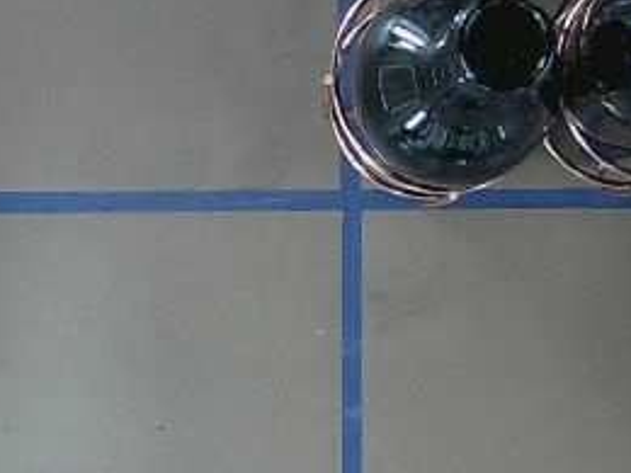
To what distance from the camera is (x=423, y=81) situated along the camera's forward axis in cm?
35.9

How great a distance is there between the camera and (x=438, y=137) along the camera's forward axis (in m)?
0.370

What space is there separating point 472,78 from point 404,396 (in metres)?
0.281

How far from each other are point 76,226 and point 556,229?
232mm

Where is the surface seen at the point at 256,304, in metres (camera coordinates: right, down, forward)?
(-0.029, 0.033, 0.546)

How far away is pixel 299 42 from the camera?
54.5 centimetres

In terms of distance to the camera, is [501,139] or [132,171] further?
[132,171]

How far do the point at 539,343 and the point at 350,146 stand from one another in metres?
0.143

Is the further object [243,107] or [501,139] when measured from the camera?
[243,107]

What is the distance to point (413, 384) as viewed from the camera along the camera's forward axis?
1.786ft

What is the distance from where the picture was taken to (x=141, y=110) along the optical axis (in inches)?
21.51

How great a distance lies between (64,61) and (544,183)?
237 mm

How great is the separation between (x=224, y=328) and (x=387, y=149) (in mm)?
184

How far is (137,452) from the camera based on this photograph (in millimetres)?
547

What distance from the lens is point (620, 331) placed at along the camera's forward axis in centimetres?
54.2

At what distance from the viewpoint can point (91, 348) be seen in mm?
547

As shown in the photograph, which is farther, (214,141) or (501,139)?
(214,141)

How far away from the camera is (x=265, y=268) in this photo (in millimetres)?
546

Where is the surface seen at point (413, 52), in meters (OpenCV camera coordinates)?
(0.032, -0.060, 0.367)

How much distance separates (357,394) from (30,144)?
197 millimetres

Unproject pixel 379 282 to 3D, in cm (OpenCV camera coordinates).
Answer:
(3.1, 2.2, 54.4)
